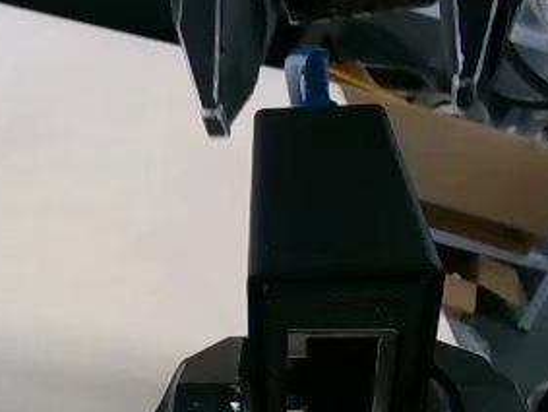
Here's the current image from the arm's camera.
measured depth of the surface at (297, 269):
7.8 centimeters
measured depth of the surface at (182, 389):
7.5 centimeters
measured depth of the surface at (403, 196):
9.1 centimeters
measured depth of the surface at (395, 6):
16.7 centimeters
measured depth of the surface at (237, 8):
15.7 centimeters
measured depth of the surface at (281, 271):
7.8 centimeters
